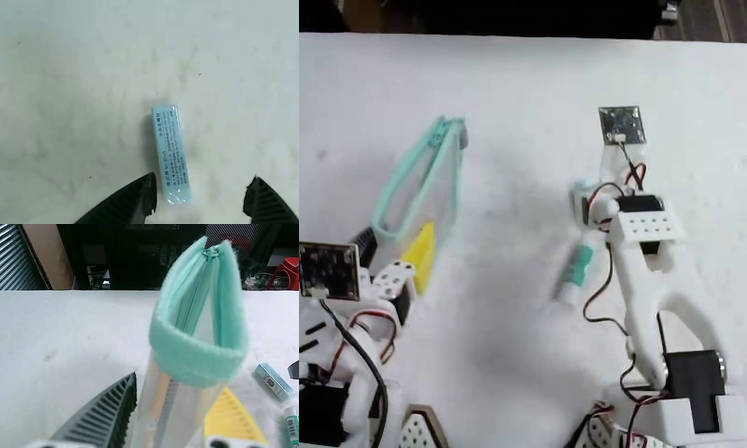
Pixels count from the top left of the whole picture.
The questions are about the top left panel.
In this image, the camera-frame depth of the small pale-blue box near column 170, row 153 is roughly 16.3 centimeters.
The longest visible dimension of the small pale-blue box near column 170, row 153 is 6.2 centimeters.
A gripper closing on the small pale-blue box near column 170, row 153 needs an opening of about 1.6 centimeters.
